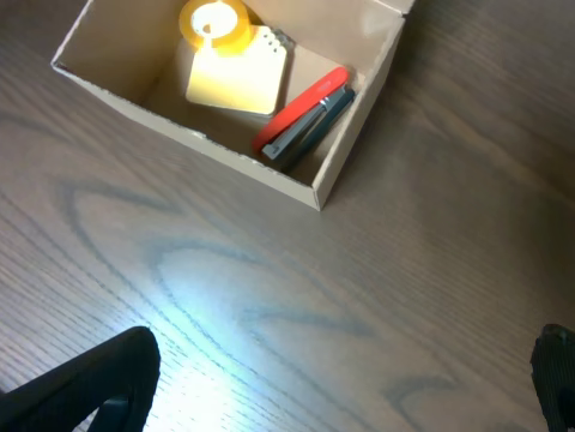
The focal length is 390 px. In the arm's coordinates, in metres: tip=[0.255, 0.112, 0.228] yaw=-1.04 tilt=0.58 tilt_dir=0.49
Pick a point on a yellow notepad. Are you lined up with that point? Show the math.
Yellow notepad: at (234, 82)
Spot straight below the gripper: (333, 298)
Offset right in the image ≈ -0.089 m
Offset up in the image ≈ 0.183 m
Image right, in the arm's axes = (cos(yaw), sin(yaw)) = (cos(-1.04), sin(-1.04)) = (0.506, -0.862)
Image up, in the arm's axes = (-sin(yaw), cos(yaw)) = (0.862, 0.506)
Move = offset right · image right + offset up · image up = -0.089 · (0.506, -0.862) + 0.183 · (0.862, 0.506) = (0.113, 0.169) m
New position = tip + move = (0.255, 0.112) + (0.113, 0.169) = (0.368, 0.281) m
Length of the move = √(0.113² + 0.169²) = 0.203 m
Lined up (within 0.02 m)? 0.203 ≥ 0.02, so no
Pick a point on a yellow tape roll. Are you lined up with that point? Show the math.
Yellow tape roll: at (216, 28)
Spot straight below the gripper: (333, 298)
Offset right in the image ≈ -0.105 m
Offset up in the image ≈ 0.228 m
Image right, in the arm's axes = (cos(yaw), sin(yaw)) = (cos(-1.04), sin(-1.04)) = (0.506, -0.862)
Image up, in the arm's axes = (-sin(yaw), cos(yaw)) = (0.862, 0.506)
Move = offset right · image right + offset up · image up = -0.105 · (0.506, -0.862) + 0.228 · (0.862, 0.506) = (0.143, 0.206) m
New position = tip + move = (0.255, 0.112) + (0.143, 0.206) = (0.398, 0.318) m
Length of the move = √(0.143² + 0.206²) = 0.251 m
Lined up (within 0.02 m)? 0.251 ≥ 0.02, so no
